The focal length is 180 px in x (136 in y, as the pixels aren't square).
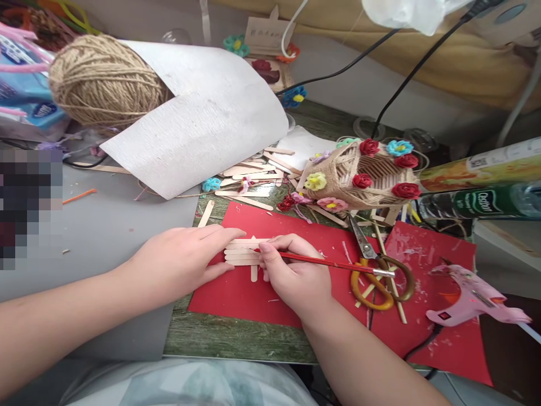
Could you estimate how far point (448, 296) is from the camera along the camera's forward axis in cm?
40.1

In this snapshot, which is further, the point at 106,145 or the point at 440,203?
the point at 440,203

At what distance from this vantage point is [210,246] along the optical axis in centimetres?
18.0

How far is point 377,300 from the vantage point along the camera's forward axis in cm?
35.2

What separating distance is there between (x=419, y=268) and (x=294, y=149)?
1.239 feet

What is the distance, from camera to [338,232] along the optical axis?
34.8cm

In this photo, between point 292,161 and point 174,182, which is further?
point 292,161

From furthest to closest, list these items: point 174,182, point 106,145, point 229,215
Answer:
1. point 229,215
2. point 174,182
3. point 106,145

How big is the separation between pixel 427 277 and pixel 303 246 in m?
0.329

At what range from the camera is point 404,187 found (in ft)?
0.918

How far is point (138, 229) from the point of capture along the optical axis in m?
0.205

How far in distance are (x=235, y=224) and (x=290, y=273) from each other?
0.112 metres

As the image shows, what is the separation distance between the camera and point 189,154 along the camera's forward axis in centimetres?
19.8

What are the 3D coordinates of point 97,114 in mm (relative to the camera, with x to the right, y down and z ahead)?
(-169, -118, 144)

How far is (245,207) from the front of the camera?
28.4cm

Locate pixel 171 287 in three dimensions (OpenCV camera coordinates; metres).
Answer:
(-0.095, 0.110, 0.152)

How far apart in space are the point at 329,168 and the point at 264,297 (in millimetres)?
263

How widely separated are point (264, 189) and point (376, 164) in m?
0.173

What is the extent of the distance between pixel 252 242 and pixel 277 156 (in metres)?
0.199

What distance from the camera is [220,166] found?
0.806ft

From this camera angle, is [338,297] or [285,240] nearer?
[285,240]

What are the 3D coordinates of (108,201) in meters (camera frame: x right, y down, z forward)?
(-0.217, -0.003, 0.195)

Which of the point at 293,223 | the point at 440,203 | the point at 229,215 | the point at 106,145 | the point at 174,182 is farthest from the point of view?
the point at 440,203
